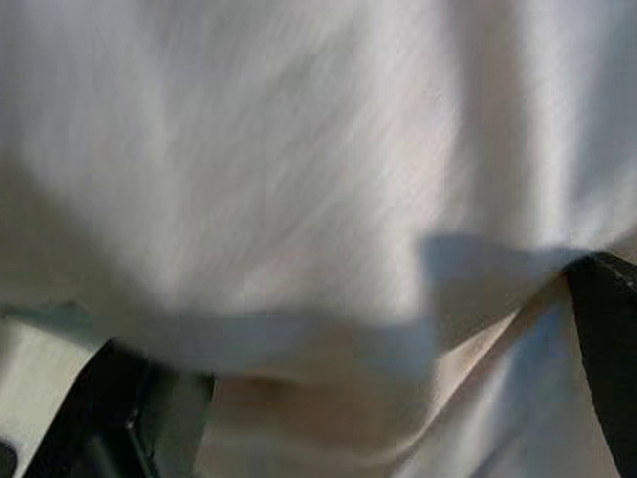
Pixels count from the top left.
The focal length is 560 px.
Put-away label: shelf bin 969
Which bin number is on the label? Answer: The label says bin 969.
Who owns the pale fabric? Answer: Can't tell from the photo.
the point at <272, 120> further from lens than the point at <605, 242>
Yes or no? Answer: No
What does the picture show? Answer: A blurry close-up of pale, draped fabric with black objects at the lower left and right edges.
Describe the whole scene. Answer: Pale, softly folded fabric fills most of the view, with light and shadow falling across it. Dark black parts show at the lower left and right edges, and a lighter surface is visible in the bottom left corner. The picture is somewhat blurry.
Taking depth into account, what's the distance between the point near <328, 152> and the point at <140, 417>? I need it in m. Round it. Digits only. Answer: 0.04
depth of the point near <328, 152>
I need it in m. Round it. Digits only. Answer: 0.07
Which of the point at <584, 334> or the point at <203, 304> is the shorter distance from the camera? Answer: point at <203, 304>
